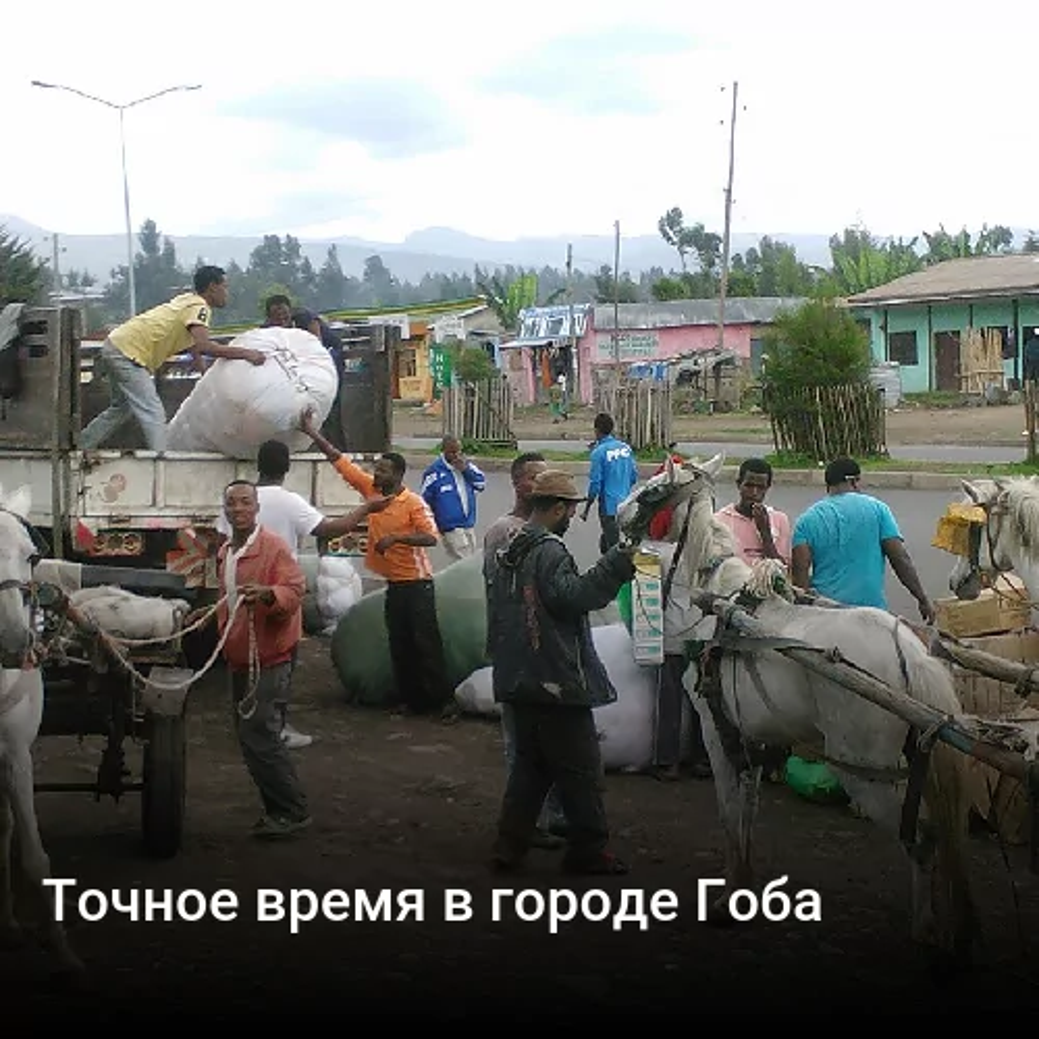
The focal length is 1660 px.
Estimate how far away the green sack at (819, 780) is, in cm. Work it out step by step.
Edges: (783, 775), (844, 789)
Real size ≈ 30.4 cm
Size in pixels = √((844 - 783)² + (789 - 775)²) = 63 px
Distance from the camera = focal length × real size / size in pixels = 1660 × 30.4 / 63 = 801.0 cm
